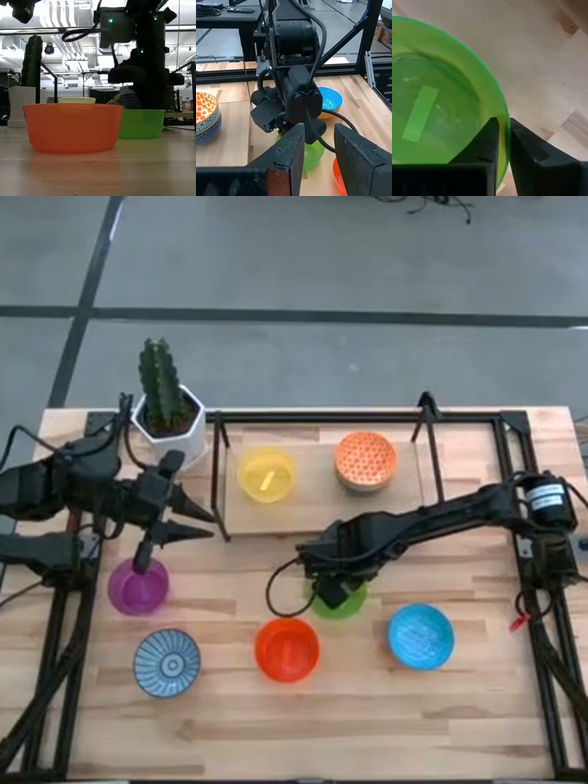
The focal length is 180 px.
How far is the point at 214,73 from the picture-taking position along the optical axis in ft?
2.422

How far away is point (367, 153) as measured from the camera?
0.066 m

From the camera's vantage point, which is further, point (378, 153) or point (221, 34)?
point (221, 34)

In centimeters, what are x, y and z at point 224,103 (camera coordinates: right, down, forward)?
(-20.6, 1.5, 53.4)

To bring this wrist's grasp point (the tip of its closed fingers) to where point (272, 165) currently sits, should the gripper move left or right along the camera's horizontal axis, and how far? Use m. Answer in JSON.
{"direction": "left", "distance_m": 0.023}

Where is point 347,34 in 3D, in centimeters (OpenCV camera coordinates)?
(20.8, -24.5, 67.2)

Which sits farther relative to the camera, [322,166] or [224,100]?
[224,100]

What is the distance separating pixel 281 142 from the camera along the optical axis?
0.078 meters

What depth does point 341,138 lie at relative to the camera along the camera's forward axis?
0.088 metres

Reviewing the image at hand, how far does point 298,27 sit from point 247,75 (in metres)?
0.481

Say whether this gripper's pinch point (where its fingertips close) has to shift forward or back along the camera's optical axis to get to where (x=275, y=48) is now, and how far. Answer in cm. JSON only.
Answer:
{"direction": "forward", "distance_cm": 17.8}

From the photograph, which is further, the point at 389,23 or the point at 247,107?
the point at 389,23

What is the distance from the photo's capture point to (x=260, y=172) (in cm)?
3.6

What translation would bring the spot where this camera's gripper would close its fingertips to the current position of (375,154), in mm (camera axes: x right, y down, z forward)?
(15, 1, -44)

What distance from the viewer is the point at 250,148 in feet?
1.497

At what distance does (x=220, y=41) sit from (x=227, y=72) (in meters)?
2.887

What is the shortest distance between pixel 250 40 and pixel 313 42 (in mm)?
818

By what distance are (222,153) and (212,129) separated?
0.059m

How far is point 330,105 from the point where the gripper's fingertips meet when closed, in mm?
463

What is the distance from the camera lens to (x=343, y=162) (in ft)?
0.284

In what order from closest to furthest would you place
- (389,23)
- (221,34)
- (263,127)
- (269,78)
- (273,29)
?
(273,29)
(263,127)
(269,78)
(389,23)
(221,34)

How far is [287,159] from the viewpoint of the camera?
6.4cm

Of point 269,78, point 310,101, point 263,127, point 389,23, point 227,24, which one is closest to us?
point 310,101

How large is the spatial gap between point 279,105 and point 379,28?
145.06 inches

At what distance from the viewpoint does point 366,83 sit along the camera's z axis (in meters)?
0.709

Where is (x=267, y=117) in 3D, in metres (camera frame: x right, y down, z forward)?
(-0.048, 0.036, 0.329)

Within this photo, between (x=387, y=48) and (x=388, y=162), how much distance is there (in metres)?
3.786
